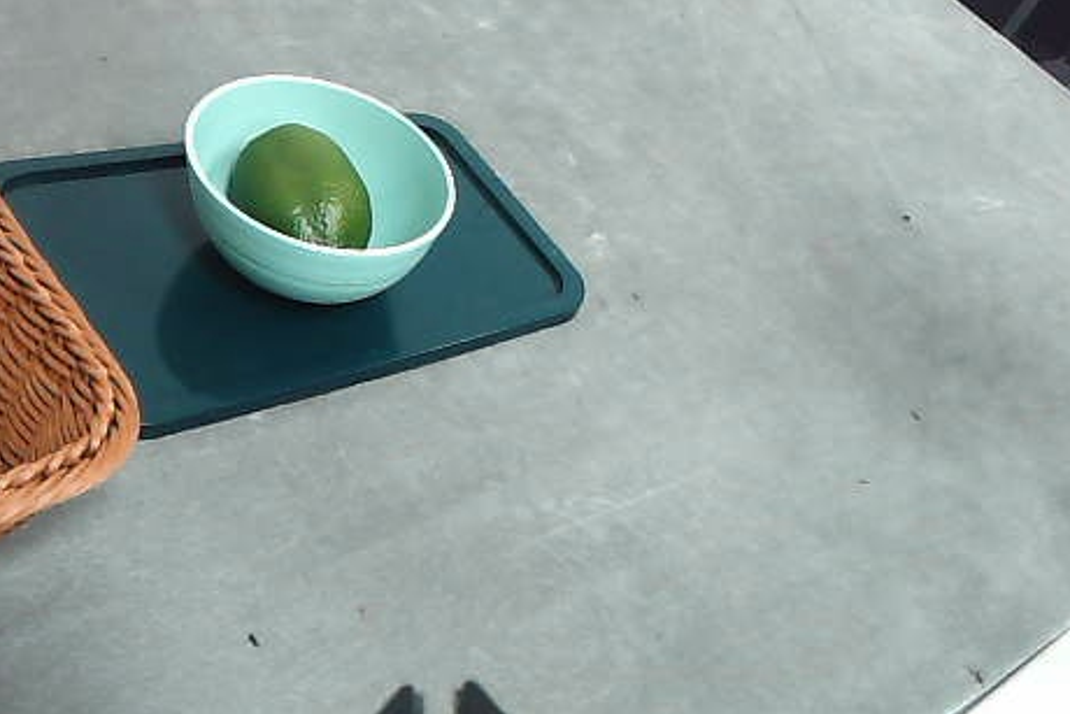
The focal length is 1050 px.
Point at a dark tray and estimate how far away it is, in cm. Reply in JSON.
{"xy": [215, 350], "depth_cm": 45.5}
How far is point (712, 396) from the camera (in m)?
0.537
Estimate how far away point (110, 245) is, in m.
0.477
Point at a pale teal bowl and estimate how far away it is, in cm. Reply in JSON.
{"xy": [405, 170], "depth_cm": 50.1}
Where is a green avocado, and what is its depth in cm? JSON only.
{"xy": [296, 182], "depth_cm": 45.9}
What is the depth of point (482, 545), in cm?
43.5
